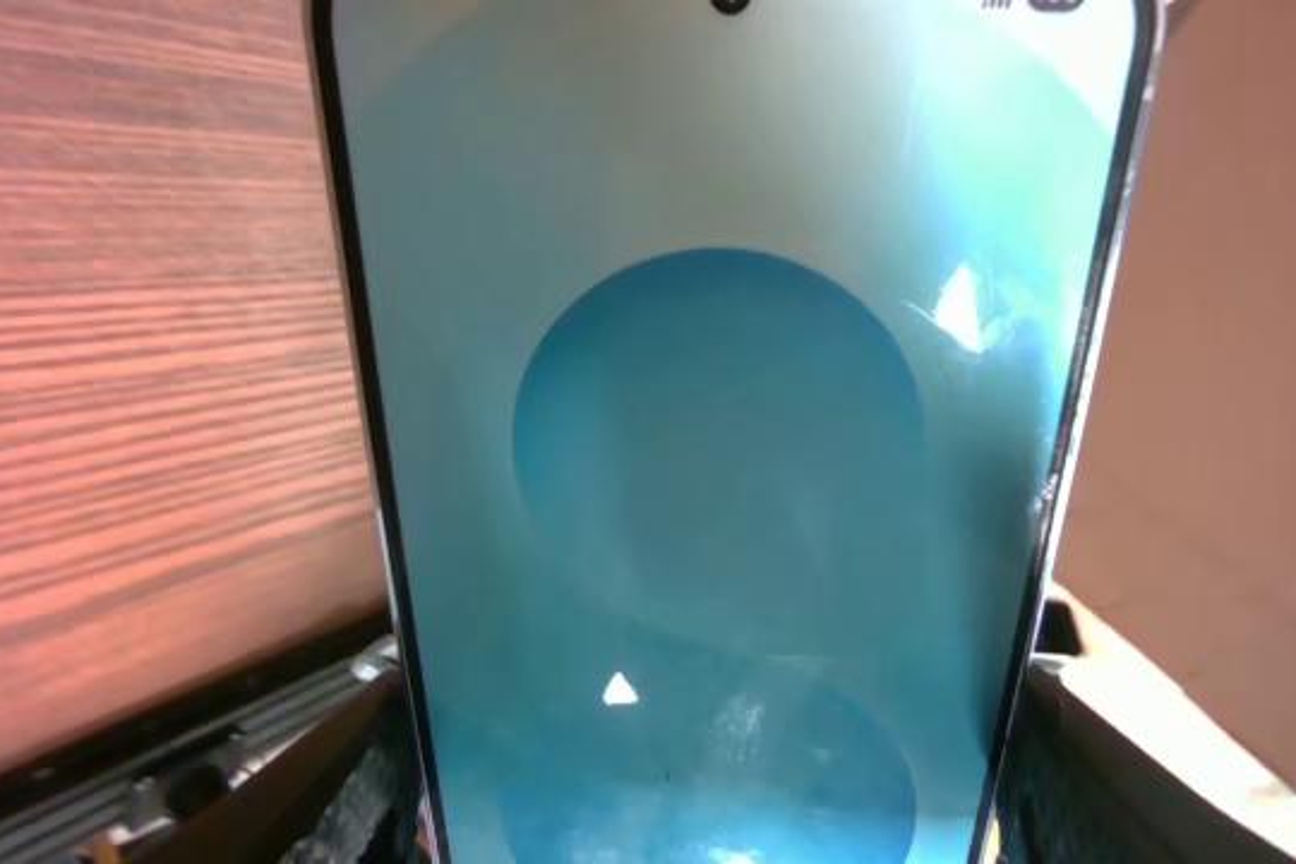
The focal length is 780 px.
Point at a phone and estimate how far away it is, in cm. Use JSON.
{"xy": [733, 219], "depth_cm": 6.8}
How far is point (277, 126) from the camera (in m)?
0.196
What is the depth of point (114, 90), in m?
0.166
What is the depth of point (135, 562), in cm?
26.6
